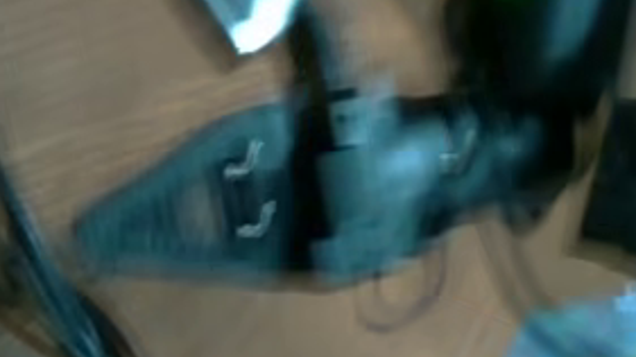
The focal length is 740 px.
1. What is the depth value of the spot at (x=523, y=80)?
0.283m.
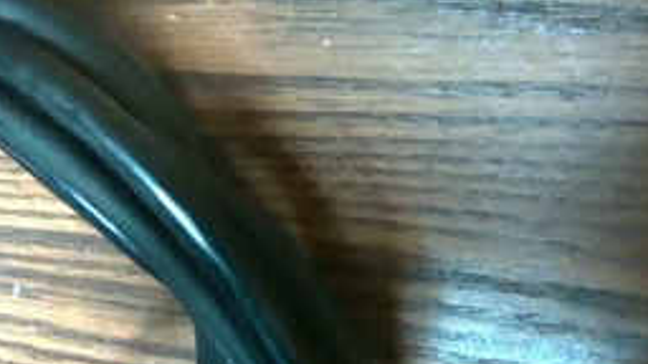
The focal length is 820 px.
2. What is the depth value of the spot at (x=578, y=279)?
0.087m.
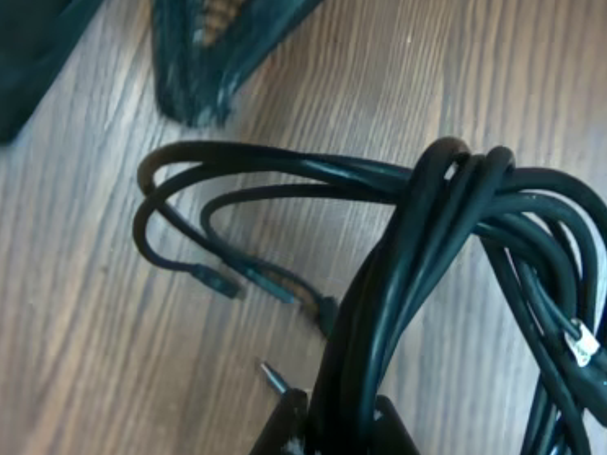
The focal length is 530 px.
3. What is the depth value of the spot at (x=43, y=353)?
0.277m.
